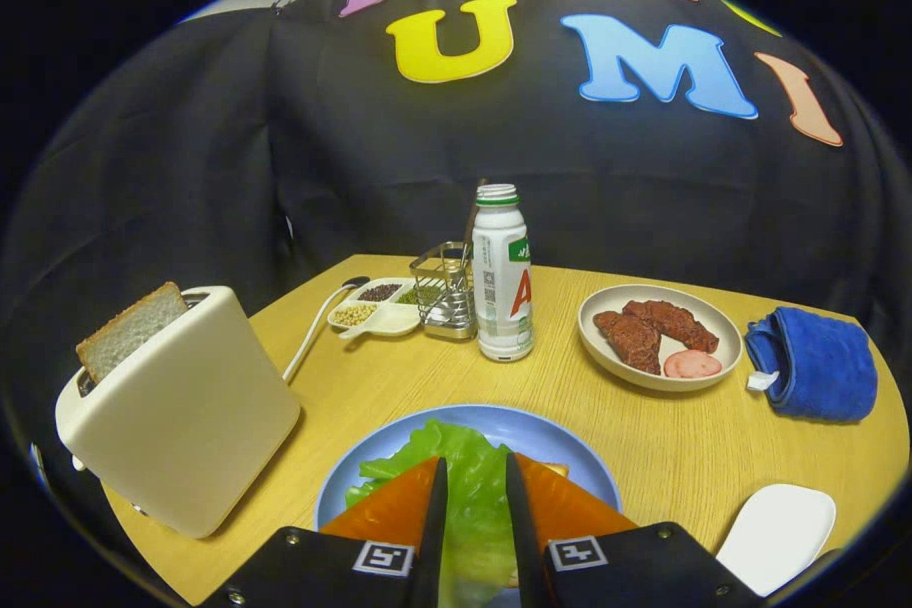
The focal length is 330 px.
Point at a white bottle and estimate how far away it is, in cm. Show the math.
Location: (503, 255)
Edges: (473, 273), (529, 271)
Size in pixels = √((529 - 473)² + (273 - 271)²) = 56 px
Physical size ≈ 5.4 cm
Depth = focal length · physical size / size in pixels = 330 · 5.4 / 56 = 31.8 cm
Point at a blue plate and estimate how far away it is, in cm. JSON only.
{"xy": [512, 427], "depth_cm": 24.9}
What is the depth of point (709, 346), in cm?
31.1
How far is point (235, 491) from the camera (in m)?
0.187
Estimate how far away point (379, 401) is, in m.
0.316
